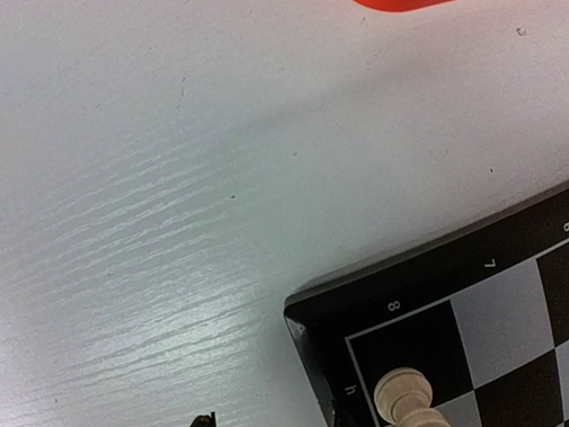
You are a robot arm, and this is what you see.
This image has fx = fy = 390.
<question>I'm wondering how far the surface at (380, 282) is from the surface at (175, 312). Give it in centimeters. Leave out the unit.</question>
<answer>6.8</answer>
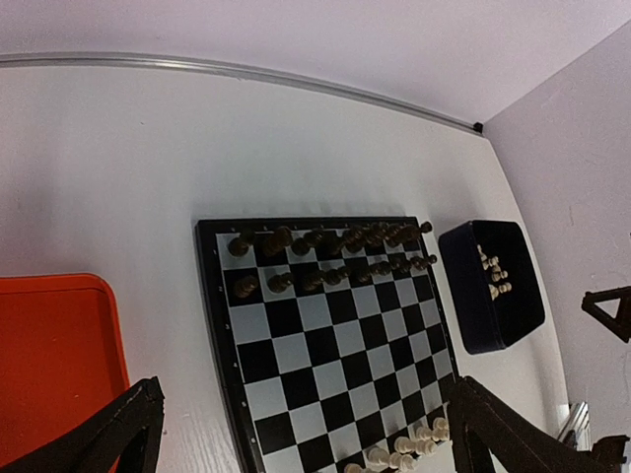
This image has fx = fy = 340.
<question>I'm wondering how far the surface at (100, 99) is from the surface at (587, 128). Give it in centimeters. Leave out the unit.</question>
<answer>86.6</answer>
